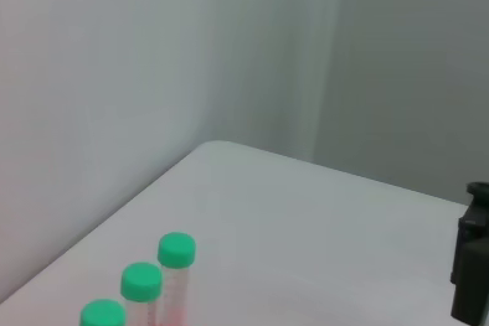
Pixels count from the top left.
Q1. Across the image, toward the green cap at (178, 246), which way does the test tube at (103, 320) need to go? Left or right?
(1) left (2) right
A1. 2

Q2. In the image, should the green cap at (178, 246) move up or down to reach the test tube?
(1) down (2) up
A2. 1

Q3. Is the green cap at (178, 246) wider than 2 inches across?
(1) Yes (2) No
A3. 2

